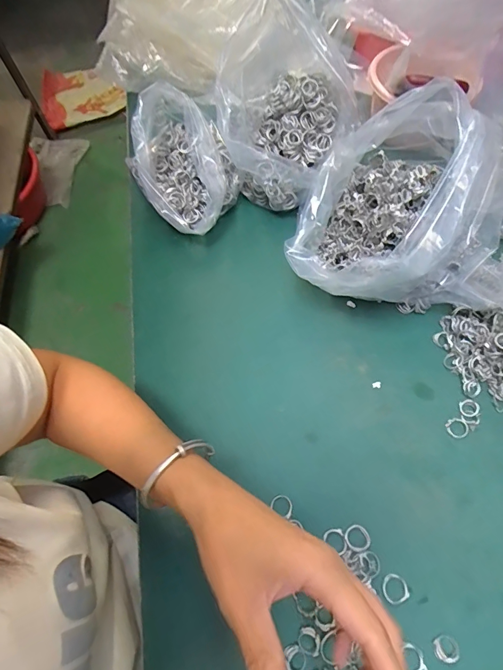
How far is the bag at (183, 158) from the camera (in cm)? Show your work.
Opposite edges: (140, 92), (231, 207)
Physical span ≈ 18.7 cm
Span in the image = √((231 − 140)² + (207 − 92)²) = 147 px
Focal length ≈ 380 px
Depth = focal length × physical span ÷ span in the image = 380 × 18.7 ÷ 147 = 48.3 cm
